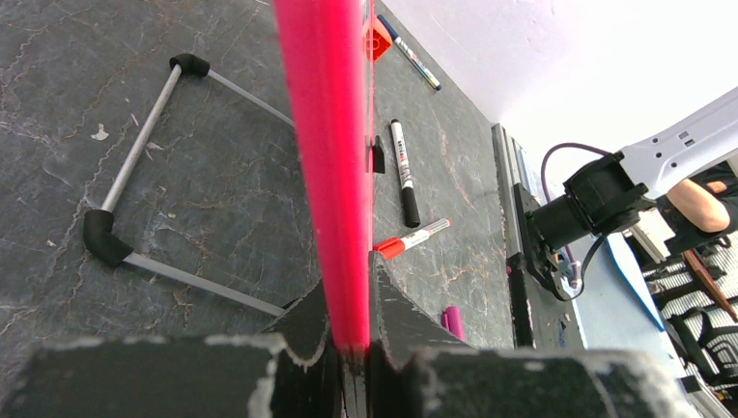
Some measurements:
From the lens, the point at <137, 320> is about 17.0 cm away.
As far as I can tell, the point at <496, 327> is 38.8 cm from the camera.
The distance from the point at <647, 224> to the point at <137, 320> is 161.1 cm.
The point at <647, 224> has a depth from the camera of 140.8 cm.
Of the point at <24, 129> and the point at <182, 41>, the one in front from the camera's view is the point at <24, 129>.
